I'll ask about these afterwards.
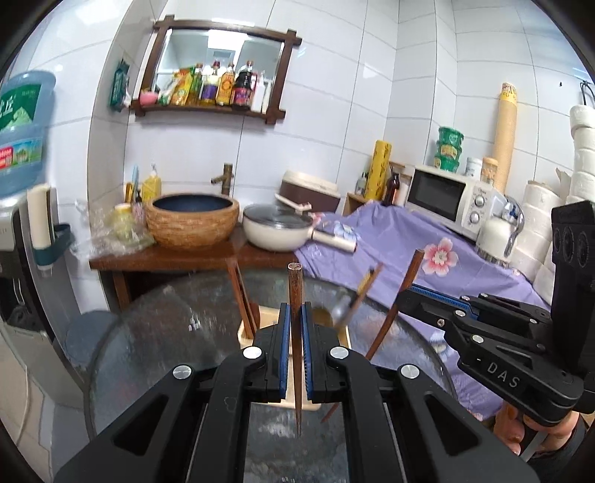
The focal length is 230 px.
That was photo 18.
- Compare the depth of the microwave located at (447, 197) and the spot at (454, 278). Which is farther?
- The microwave located at (447, 197)
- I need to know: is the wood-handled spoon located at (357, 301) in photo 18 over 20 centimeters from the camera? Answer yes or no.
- Yes
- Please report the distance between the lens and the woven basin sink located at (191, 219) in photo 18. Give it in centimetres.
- 69 centimeters
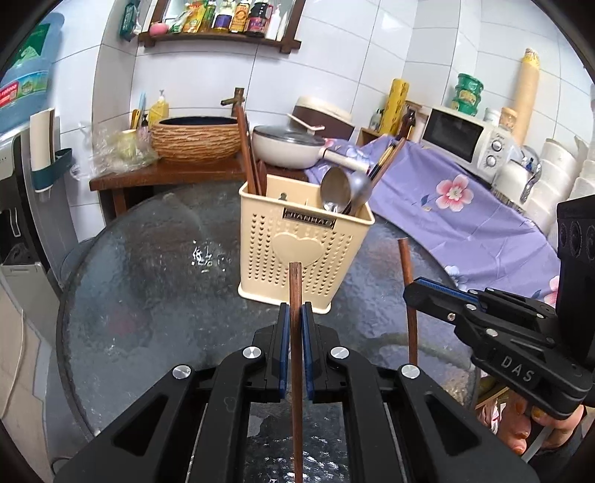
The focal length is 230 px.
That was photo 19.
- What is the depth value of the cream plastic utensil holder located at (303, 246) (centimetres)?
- 25 centimeters
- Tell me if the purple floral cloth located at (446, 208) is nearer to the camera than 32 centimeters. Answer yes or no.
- No
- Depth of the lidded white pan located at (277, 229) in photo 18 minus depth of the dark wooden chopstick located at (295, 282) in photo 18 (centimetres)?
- 68 centimeters
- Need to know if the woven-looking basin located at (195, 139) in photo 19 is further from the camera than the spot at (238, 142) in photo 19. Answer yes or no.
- No
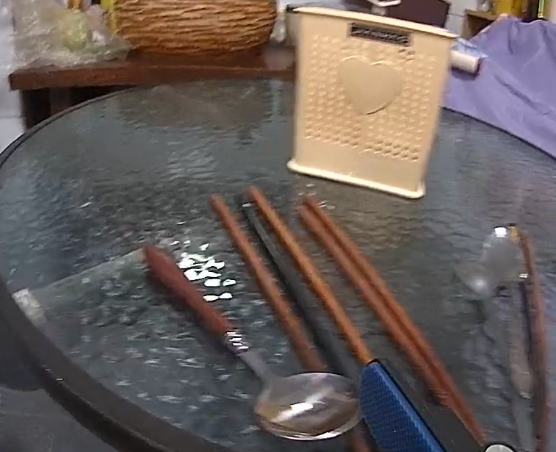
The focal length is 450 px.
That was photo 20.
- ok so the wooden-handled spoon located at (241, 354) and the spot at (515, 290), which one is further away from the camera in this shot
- The spot at (515, 290)
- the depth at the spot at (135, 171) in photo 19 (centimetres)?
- 59 centimeters
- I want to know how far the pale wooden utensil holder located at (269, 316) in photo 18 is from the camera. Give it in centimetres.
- 32 centimeters
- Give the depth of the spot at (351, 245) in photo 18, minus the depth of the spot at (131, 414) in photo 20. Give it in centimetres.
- 67 centimeters
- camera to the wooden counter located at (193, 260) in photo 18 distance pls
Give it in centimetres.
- 71 centimeters
